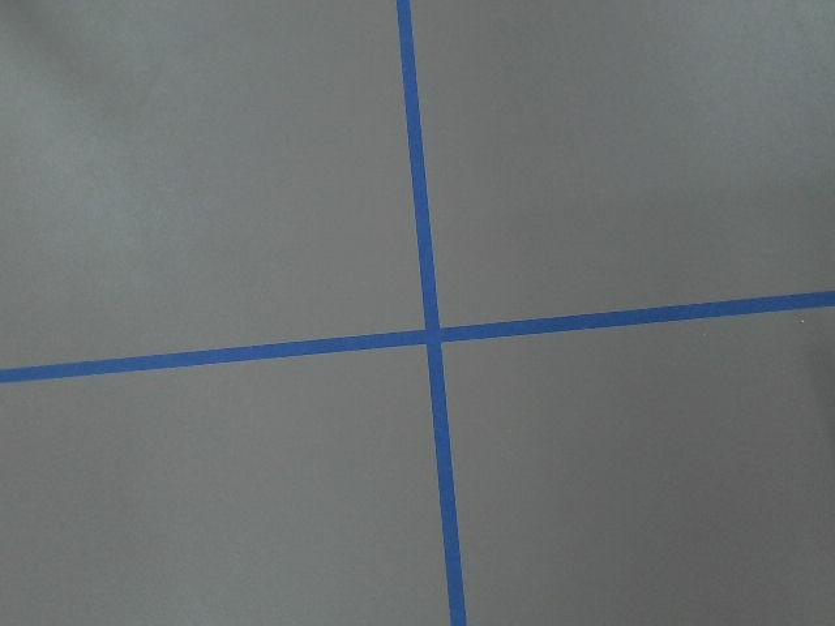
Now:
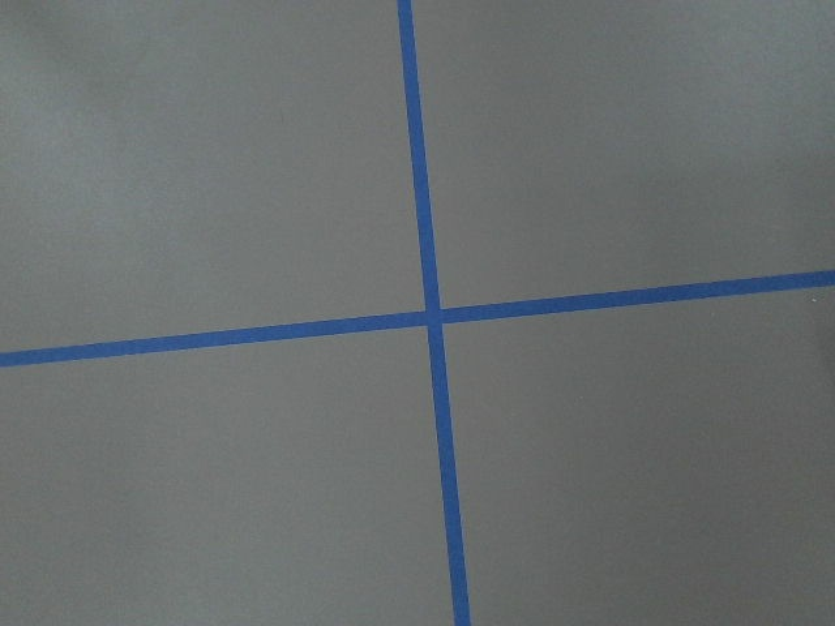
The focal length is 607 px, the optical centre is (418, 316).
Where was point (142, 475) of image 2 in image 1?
[149, 488]
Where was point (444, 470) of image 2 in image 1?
[442, 484]
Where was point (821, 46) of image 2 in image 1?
[808, 75]
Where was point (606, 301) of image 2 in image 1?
[600, 321]
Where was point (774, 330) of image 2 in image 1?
[763, 350]
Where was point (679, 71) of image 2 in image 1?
[670, 99]
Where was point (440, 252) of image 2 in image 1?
[439, 273]
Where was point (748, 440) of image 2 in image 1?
[738, 457]
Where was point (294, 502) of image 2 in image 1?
[296, 515]
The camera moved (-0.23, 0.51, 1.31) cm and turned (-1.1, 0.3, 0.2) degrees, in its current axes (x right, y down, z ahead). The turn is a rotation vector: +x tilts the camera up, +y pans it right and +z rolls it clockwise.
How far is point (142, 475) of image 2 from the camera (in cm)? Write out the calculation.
Same point in image 1: (149, 488)
Lens distortion: small
Without the rotation = (149, 488) rotated by (1.1, -0.3, -0.2) degrees = (147, 477)
Disparity in x = 147 - 142 = 5 px, too small to triangulate
Depth ≈ 40.4 cm
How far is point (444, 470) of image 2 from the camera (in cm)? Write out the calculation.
Same point in image 1: (442, 484)
Lens distortion: small
Without the rotation = (442, 484) rotated by (1.1, -0.3, -0.2) degrees = (439, 471)
Disparity in x = 439 - 444 = -5 px, too small to triangulate
Depth ≈ 39.0 cm
